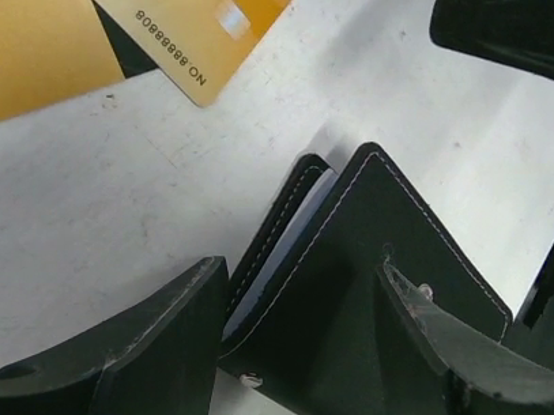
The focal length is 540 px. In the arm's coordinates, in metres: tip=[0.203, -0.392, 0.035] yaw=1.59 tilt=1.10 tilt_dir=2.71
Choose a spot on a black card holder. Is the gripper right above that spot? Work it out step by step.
Black card holder: at (308, 339)
Going straight down, the gripper lands at: (296, 274)
Gap right in the picture: about 0.007 m
Gap up in the picture: about -0.019 m
Picture right, in the arm's axes = (cos(yaw), sin(yaw)) = (cos(1.59), sin(1.59)) = (-0.019, 1.000)
Picture up, in the arm's axes = (-sin(yaw), cos(yaw)) = (-1.000, -0.019)
Move = gap right * picture right + gap up * picture up = 0.007 * (-0.019, 1.000) + (-0.019) * (-1.000, -0.019) = (0.019, 0.007) m
New position = tip + move = (0.203, -0.392) + (0.019, 0.007) = (0.222, -0.385) m
Length of the move = sqrt(0.019^2 + 0.007^2) = 0.02025 m
Lined up (within 0.02 m)? 0.02025 >= 0.02, so no
